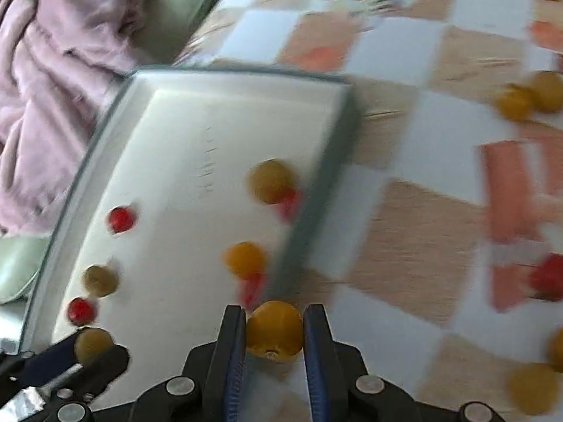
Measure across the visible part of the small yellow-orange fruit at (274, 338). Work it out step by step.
Physical size ~ 2.1 cm
Edges: (274, 300), (274, 361)
Size in pixels = 361 - 300 = 61 px
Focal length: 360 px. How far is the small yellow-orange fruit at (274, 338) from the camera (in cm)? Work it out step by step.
Distance = focal length * physical size / size in pixels = 360 * 2.1 / 61 = 12.4 cm
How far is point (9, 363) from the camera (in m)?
0.162
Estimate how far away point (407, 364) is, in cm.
16.2
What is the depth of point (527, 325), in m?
0.139
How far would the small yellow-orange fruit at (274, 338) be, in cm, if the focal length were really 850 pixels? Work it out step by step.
Distance = focal length * physical size / size in pixels = 850 * 2.1 / 61 = 29.3 cm
